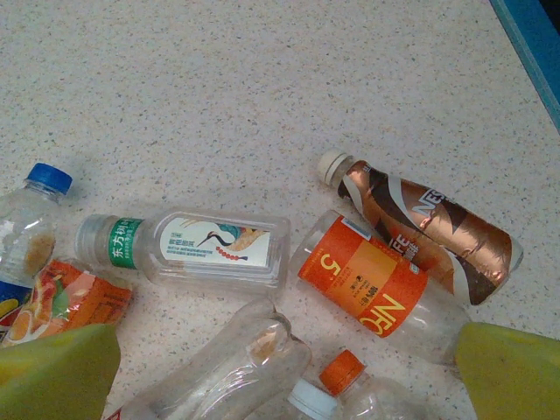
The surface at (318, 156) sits 32.8 centimeters from the camera.
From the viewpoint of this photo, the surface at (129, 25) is 39.4 centimeters away.
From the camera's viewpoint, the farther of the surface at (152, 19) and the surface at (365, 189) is the surface at (152, 19).
